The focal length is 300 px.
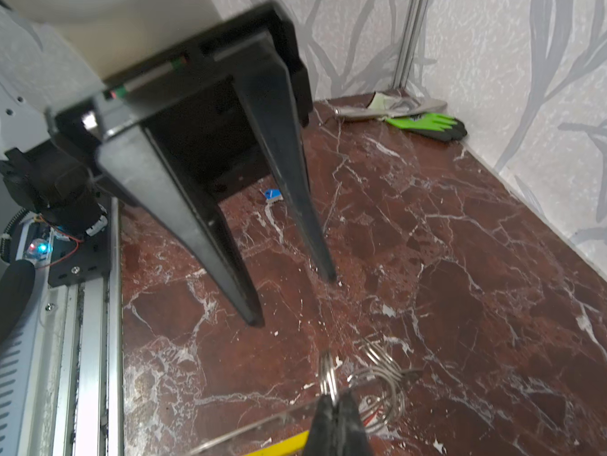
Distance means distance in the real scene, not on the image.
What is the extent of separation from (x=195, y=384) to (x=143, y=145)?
0.328m

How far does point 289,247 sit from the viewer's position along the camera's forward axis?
1.611ft

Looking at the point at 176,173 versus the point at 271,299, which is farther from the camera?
the point at 271,299

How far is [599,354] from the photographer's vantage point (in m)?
0.381

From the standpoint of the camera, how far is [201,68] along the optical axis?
124 millimetres

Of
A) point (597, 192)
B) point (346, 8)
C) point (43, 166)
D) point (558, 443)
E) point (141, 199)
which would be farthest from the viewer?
point (346, 8)

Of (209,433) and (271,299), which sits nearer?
(209,433)

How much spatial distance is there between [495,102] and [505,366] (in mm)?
511

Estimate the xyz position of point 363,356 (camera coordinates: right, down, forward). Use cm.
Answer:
(7.8, 15.5, 38.4)

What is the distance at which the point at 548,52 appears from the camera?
50.4 cm

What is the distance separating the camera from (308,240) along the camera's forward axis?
0.114m

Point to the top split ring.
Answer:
(327, 381)

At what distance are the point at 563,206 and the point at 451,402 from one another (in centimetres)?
43.2

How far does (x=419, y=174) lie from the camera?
611 mm

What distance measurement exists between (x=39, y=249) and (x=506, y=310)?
686mm

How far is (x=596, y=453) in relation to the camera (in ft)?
1.029

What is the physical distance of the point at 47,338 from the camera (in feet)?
1.313

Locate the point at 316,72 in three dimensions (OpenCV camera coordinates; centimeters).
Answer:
(3.8, -37.7, 80.2)
